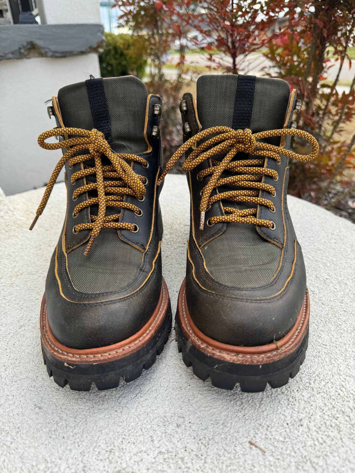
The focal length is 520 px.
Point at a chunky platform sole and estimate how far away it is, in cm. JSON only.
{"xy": [242, 357], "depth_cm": 41.8}
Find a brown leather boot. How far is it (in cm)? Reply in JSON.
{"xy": [242, 235], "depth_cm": 49.3}
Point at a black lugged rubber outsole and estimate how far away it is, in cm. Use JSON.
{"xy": [240, 371], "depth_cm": 41.9}
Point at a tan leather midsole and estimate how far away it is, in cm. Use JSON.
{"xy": [243, 351], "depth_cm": 42.0}
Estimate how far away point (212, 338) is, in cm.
43.4
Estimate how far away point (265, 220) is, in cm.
50.0
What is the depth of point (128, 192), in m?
0.52
